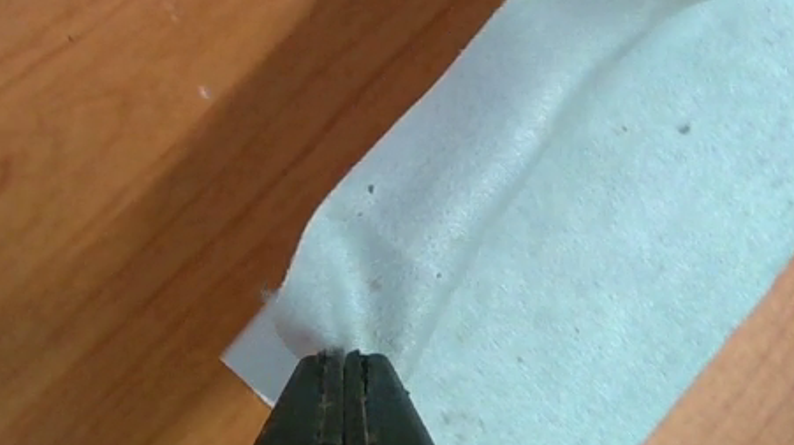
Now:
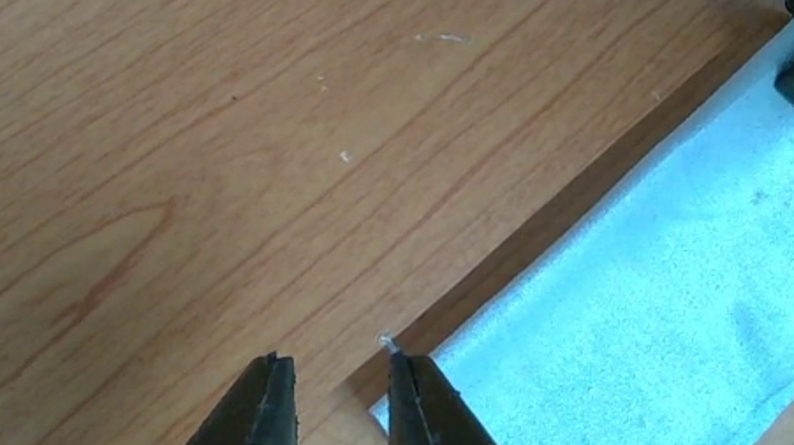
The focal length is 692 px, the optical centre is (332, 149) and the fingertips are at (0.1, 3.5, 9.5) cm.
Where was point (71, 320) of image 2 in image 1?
out of view
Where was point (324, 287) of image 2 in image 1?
[190, 241]
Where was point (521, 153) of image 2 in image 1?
[414, 70]
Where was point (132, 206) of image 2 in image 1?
out of view
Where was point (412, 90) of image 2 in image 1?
[279, 11]
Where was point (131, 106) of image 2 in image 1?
out of view
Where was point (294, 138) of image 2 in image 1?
[144, 77]
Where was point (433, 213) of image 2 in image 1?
[313, 147]
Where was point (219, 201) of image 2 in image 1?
[61, 156]
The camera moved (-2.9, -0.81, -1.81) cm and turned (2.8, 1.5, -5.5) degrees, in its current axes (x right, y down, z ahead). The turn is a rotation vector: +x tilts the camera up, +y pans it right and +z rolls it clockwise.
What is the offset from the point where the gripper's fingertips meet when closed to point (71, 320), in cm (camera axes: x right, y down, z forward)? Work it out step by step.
In image 1: out of view, so can't triangulate
Estimated depth: about 13.1 cm
Right of the camera = (x - centre x) * depth / focal length = (71 - 332) * 13.1 / 692 = -4.9 cm
Down from the camera = (y - centre y) * depth / focal length = (320 - 149) * 13.1 / 692 = 3.2 cm
From the fingertips = (right, down, depth) - fingertips = (-4.9, 3.2, 13.1) - (0.1, 3.5, 9.5) = (-5.0, -0.3, 3.6) cm
Would the fingertips close on that exact spot? no
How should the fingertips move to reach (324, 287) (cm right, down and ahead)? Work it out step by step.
In image 1: (190, 241)
Lens distortion: small
With the camera's turn undone = (190, 241) rotated by (-2.8, -1.5, 5.5) degrees = (160, 261)
Parallax in x = 160 - 324 = -164 px
Pixels from centre = 160 - 332 = -172 px
Depth = (focal length * move right - pixels from centre * move ahead) / parallax = (692 * (-2.9) - (-172) * (-1.81)) / (-164) = (-2006.8 - 311.32) / (-164) = -2318.12 / (-164) = 14.1 cm
Right of the camera = (x - centre x) * depth / focal length = (324 - 332) * 14.1 / 692 = -0.2 cm
Down from the camera = (y - centre y) * depth / focal length = (287 - 149) * 14.1 / 692 = 2.8 cm
From the fingertips = (right, down, depth) - fingertips = (-0.2, 2.8, 14.1) - (0.1, 3.5, 9.5) = (-0.3, -0.7, 4.6) cm
Would the fingertips close on that exact spot? no
